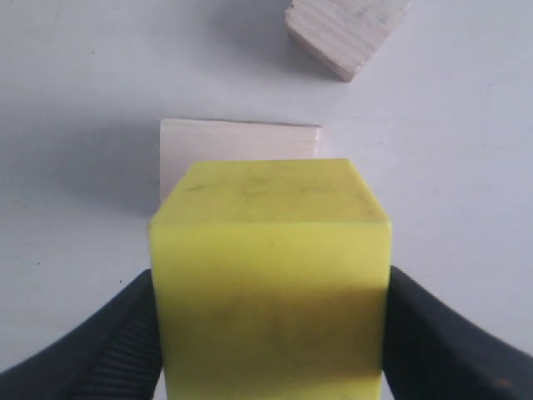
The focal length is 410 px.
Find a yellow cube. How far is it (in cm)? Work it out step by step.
Pixel: (271, 250)
Endpoints: (153, 279), (388, 279)
Span in pixels = 388 - 153 = 235 px
Physical span ≈ 5.4 cm
Depth = focal length · physical span / span in pixels = 410 · 5.4 / 235 = 9.4 cm
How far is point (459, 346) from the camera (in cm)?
7.1
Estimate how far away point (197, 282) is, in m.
0.095
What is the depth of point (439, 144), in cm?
26.3
